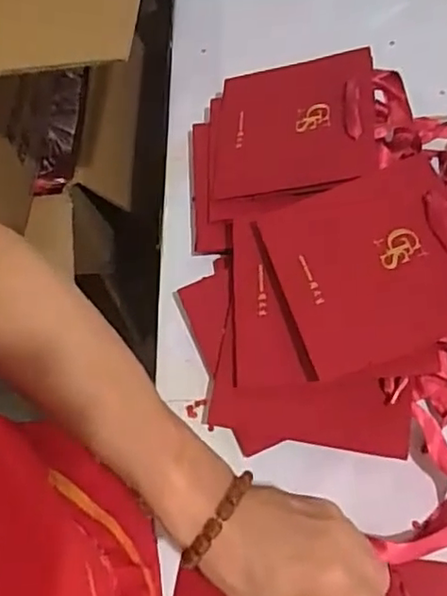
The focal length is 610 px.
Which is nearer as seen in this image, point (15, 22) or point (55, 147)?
point (15, 22)

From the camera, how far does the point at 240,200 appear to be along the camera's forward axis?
512mm

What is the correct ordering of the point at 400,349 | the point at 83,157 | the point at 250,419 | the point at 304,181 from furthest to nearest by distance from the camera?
the point at 83,157 > the point at 304,181 > the point at 250,419 > the point at 400,349

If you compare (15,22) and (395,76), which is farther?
(15,22)

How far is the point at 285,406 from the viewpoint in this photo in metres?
0.437

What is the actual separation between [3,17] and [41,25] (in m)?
0.041

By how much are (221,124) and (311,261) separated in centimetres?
18.7

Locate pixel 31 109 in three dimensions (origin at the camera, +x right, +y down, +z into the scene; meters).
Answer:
(-0.239, -0.236, 0.752)

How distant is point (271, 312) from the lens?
45.8 cm

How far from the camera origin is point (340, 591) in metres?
0.309

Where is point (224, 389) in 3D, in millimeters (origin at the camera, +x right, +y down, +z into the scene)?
(1, 67, 462)

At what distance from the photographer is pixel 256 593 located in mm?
318

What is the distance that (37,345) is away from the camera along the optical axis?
13.08 inches

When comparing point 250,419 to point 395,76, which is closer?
point 250,419

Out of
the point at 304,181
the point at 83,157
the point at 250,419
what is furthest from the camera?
the point at 83,157

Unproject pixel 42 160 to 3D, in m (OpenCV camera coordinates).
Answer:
(-0.243, -0.186, 0.815)

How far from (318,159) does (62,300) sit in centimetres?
25.9

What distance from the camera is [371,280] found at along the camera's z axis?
17.03 inches

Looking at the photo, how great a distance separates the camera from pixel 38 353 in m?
0.333

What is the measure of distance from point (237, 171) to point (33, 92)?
0.360m

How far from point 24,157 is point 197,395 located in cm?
41.9

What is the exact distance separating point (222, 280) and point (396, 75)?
0.239m

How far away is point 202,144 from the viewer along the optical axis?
567mm
